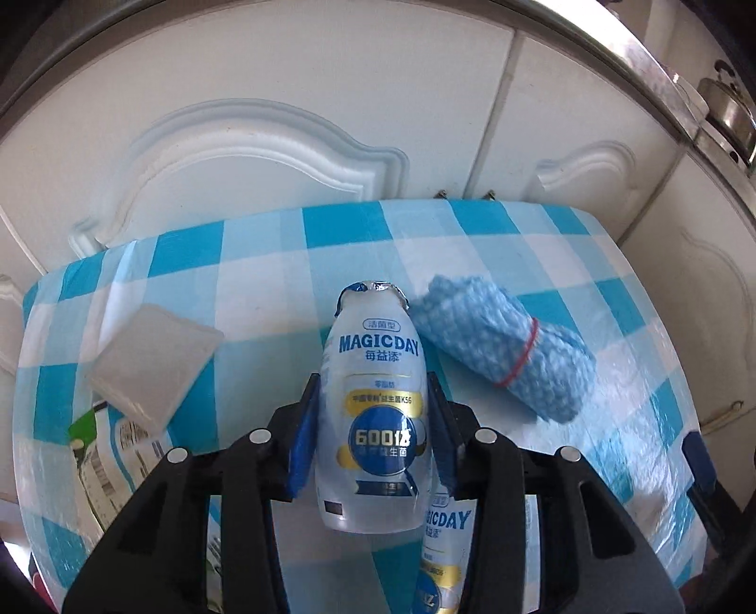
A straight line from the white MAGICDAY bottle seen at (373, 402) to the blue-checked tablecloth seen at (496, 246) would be 16 centimeters long.
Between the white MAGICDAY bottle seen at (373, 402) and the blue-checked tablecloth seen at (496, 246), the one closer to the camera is the white MAGICDAY bottle.
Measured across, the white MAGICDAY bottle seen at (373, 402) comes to 4 centimeters.
